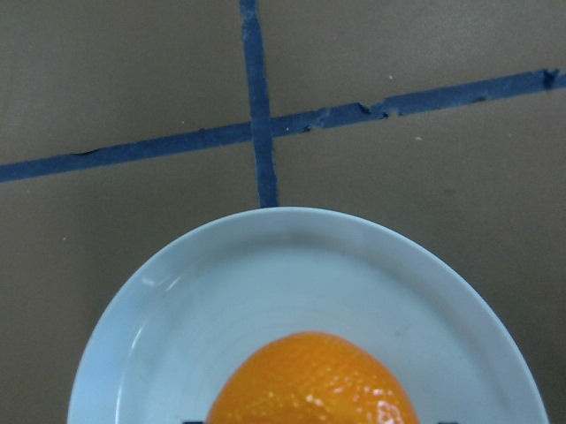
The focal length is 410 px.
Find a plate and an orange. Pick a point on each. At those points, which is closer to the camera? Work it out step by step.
Plate: pixel (264, 274), depth ~ 18.3 cm
Orange: pixel (309, 382), depth ~ 13.4 cm
Depths: 13.4 < 18.3
Closer to the camera: orange
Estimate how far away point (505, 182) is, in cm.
17.1
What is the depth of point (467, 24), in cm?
18.4
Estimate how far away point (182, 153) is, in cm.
20.5
